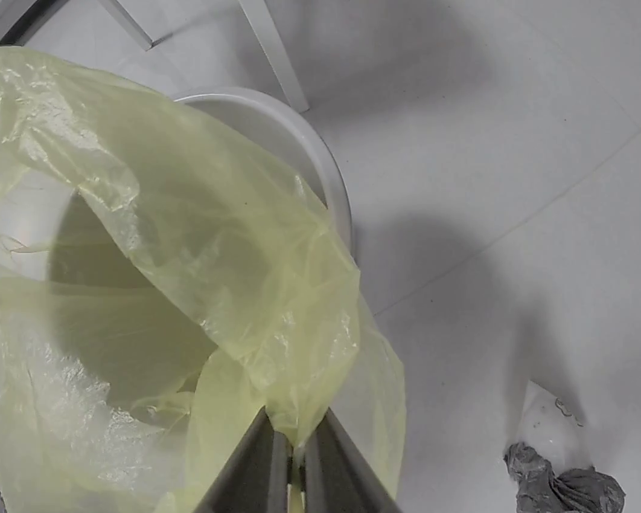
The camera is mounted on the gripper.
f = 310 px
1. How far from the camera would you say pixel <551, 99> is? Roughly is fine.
37cm
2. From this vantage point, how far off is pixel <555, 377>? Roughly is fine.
30cm
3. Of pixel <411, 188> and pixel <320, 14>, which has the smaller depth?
pixel <411, 188>
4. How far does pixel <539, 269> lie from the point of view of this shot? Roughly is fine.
33cm
